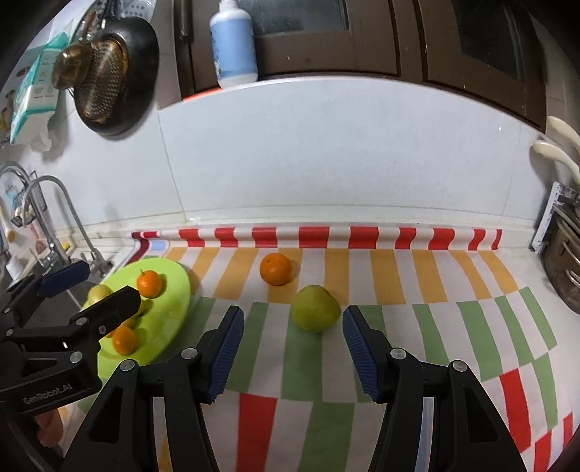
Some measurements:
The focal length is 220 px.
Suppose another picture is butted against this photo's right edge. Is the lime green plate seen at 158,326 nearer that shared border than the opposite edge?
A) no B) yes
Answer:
A
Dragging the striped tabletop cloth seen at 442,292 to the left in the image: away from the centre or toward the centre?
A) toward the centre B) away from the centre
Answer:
A
